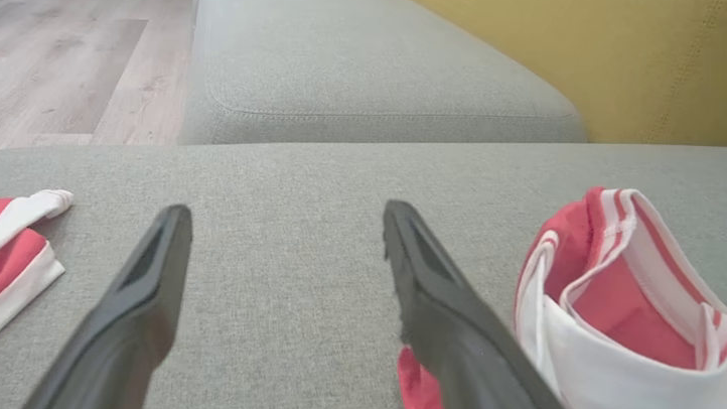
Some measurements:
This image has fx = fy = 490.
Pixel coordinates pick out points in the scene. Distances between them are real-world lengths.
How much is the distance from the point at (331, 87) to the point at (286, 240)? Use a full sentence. Measured in 3D, the distance from the point at (331, 87) to the point at (286, 240) is 383 mm.
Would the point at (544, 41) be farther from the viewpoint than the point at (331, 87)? Yes
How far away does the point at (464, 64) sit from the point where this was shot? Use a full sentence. The distance between the camera and the point at (464, 64) comes out to 769 mm.
